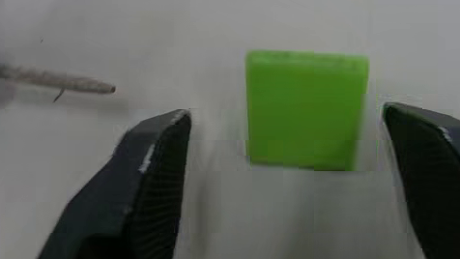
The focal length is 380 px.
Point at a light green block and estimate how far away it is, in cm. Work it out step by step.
Location: (304, 94)
Endpoints: (247, 106), (362, 114)
Size in the image = √((362 - 247)² + (114 - 106)²) = 115 px
Physical size ≈ 2.9 cm
Distance from the camera = focal length · physical size / size in the image = 380 · 2.9 / 115 = 9.6 cm
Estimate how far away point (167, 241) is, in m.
0.08
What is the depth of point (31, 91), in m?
0.12
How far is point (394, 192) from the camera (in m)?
0.10
